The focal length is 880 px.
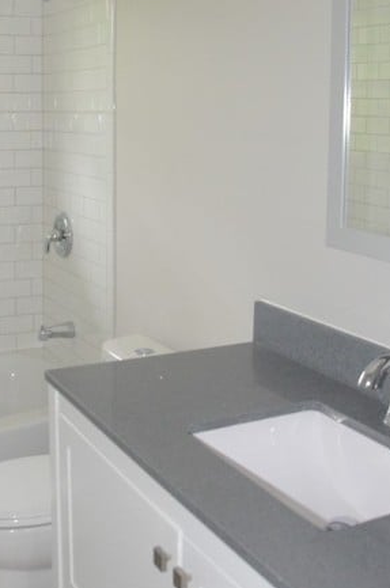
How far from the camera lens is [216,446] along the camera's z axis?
1.79 meters

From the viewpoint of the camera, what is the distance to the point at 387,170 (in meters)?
1.88

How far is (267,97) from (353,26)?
15.8 inches

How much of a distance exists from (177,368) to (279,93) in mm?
748

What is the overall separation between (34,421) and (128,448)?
1694 mm

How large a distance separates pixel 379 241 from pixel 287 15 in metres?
0.66

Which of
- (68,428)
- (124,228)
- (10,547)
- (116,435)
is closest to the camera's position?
(116,435)

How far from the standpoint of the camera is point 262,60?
2.28m

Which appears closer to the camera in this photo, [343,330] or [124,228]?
[343,330]

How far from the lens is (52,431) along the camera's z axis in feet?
7.02

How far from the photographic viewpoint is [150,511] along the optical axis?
1654mm

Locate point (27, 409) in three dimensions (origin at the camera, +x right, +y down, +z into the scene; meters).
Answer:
(-0.75, 0.51, 4.00)

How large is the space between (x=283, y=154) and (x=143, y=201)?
90 cm

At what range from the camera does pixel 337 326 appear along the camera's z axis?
6.91 ft

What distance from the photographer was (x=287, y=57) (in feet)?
7.16

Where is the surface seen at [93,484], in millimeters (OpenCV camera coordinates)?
(-218, 404, 1919)

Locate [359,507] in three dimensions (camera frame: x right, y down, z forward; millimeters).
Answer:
(318, 411, 1755)

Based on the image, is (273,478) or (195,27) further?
(195,27)

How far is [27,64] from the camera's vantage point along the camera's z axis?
155 inches

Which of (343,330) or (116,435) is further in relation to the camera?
(343,330)

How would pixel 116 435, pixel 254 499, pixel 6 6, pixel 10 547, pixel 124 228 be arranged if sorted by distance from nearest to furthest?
pixel 254 499 → pixel 116 435 → pixel 10 547 → pixel 124 228 → pixel 6 6

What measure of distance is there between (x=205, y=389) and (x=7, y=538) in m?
0.85

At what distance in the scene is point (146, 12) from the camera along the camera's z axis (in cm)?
291
